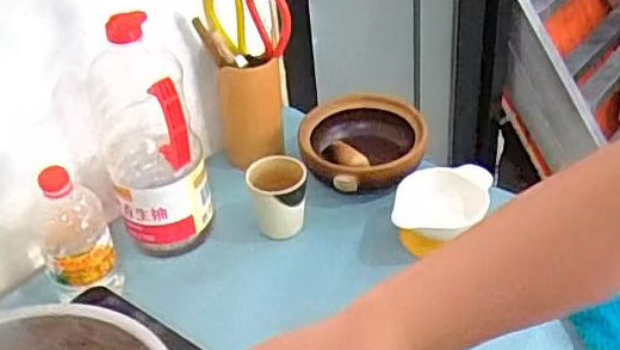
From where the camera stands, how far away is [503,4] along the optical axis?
1.666 m

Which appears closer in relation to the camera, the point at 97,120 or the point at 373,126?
the point at 97,120

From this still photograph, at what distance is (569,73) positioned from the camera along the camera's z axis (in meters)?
1.813

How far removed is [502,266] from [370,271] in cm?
44.5

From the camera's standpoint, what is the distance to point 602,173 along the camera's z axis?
379 mm

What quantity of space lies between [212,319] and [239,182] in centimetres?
20.8

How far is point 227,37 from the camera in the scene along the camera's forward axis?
2.957ft

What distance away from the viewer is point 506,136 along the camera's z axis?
6.103 ft

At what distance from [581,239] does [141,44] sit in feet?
1.667

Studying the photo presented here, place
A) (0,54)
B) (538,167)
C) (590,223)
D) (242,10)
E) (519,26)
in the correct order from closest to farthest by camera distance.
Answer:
(590,223)
(0,54)
(242,10)
(519,26)
(538,167)

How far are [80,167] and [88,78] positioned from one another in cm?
10.8

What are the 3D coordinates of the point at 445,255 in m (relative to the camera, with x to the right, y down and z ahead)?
(0.077, 0.045, 0.394)

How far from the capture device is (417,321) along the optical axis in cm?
37.9

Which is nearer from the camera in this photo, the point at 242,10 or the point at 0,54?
the point at 0,54

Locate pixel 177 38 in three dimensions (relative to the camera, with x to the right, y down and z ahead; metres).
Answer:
(-0.164, -0.168, 0.875)

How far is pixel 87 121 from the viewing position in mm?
811

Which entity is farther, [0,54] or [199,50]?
[199,50]

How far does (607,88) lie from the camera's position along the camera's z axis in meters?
1.818

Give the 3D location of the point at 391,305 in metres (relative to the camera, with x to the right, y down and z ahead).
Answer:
(0.045, 0.072, 0.384)

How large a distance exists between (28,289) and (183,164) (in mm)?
230

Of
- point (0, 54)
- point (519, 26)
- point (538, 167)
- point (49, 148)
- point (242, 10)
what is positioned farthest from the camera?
point (538, 167)

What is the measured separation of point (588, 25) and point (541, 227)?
5.897ft

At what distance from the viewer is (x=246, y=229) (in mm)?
885
